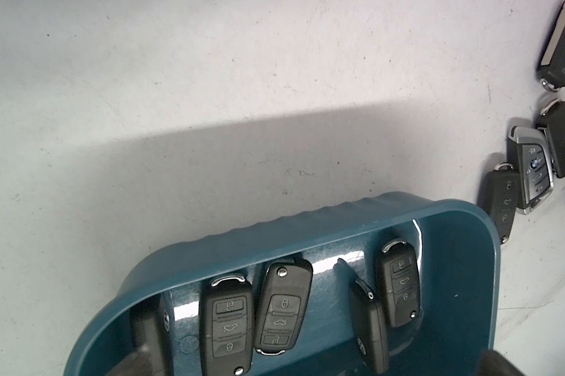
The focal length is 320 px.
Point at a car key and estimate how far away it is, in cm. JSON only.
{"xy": [227, 310], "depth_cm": 19.7}
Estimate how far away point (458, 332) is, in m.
0.241
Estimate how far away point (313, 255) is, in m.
0.231
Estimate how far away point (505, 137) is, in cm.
27.7
